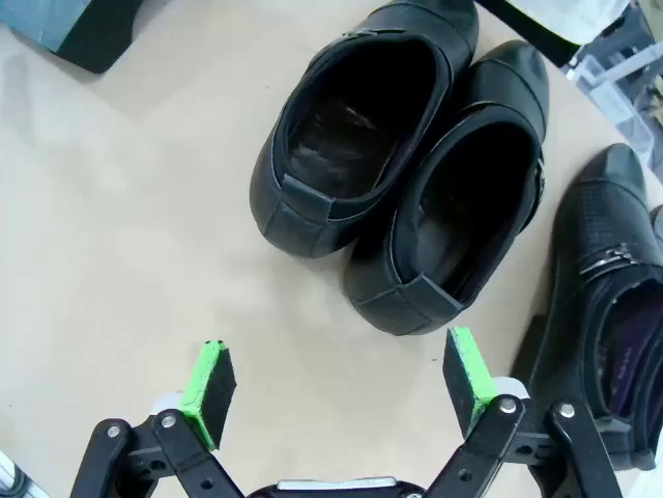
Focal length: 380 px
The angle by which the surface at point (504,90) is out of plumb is 68 degrees.
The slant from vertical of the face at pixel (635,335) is 25 degrees.
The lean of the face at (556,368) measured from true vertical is 2 degrees.
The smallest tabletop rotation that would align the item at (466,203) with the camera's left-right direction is 54 degrees.
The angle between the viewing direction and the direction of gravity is 10 degrees.
